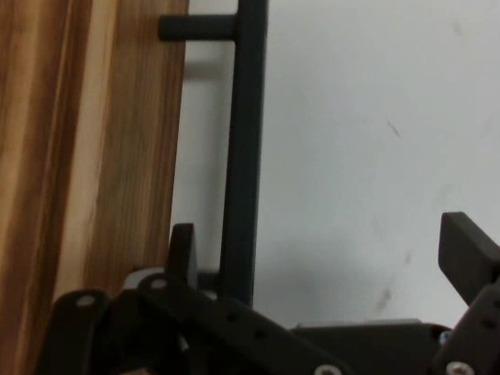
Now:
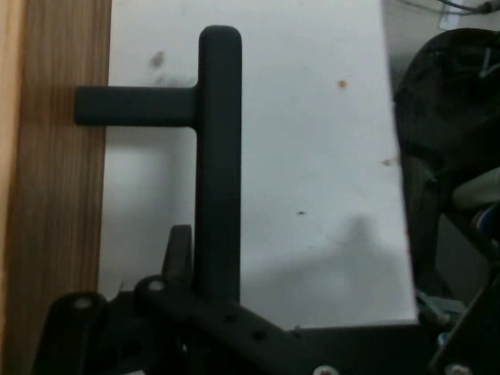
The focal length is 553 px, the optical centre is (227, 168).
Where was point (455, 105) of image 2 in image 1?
out of view
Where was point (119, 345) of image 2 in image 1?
moved
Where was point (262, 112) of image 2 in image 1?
out of view
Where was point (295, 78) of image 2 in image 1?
out of view
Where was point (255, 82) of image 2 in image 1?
out of view
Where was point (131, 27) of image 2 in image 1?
out of view
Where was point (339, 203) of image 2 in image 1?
out of view
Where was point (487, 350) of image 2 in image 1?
on the gripper
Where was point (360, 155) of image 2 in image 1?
out of view
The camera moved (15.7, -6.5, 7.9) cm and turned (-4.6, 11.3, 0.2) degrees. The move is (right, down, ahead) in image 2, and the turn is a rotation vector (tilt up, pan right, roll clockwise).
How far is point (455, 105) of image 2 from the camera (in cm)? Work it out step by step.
Match in image 1: out of view, so can't triangulate
Estimated depth: about 68.9 cm
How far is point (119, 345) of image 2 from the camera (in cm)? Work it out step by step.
Match in image 1: it moved, so can't triangulate
Estimated depth: about 12.5 cm
